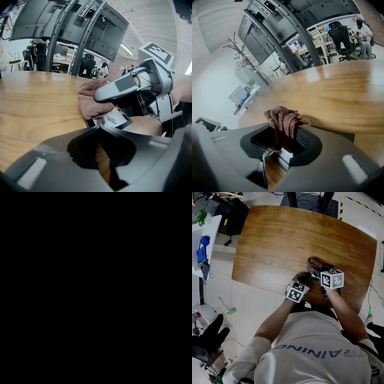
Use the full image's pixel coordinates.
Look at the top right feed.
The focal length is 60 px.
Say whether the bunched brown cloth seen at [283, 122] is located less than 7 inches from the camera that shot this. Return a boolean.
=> true
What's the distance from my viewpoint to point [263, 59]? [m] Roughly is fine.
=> It's roughly 0.60 metres from the lens.
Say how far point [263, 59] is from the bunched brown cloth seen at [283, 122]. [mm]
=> Straight line: 785 millimetres.
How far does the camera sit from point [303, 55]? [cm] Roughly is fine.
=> Approximately 225 centimetres.
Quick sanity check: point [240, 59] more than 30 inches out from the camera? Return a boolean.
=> true
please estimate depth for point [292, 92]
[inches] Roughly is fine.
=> Somewhere near 11 inches.
